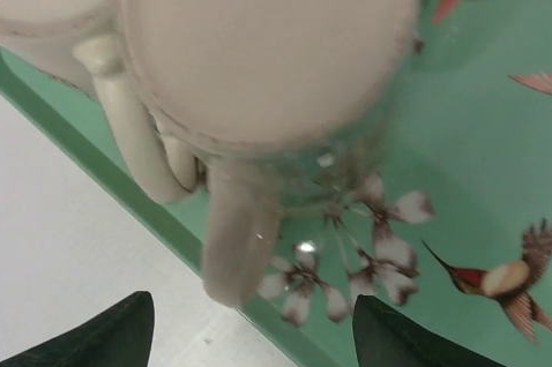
Input: Gripper needs to go left or right to reach the green tray at (495, 342)?
Output: right
Input: I need the approach-axis distance from the fingertips to the cream mug at (265, 52). Report lengths in centimetres.
Output: 2.0
Input: How far in the gripper's pointing direction does the green tray at (495, 342) lie beyond the fingertips? Report lengths in centimetres.
Output: 3.1
Input: In the left-right direction, how far is the cream mug at (265, 52) from the fingers? Report lengths in centimetres. Use signs: + is right.
Output: 0.4
